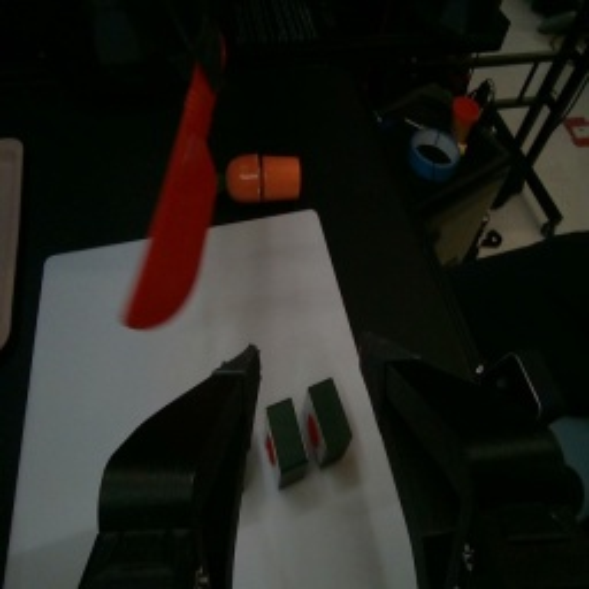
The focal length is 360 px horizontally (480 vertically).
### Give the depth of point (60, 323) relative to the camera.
31.2 cm

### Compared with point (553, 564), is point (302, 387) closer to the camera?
no

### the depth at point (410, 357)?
11.4 cm

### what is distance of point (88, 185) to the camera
38.0 cm

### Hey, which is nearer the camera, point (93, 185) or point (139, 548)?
point (139, 548)

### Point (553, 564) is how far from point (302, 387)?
24.5 cm

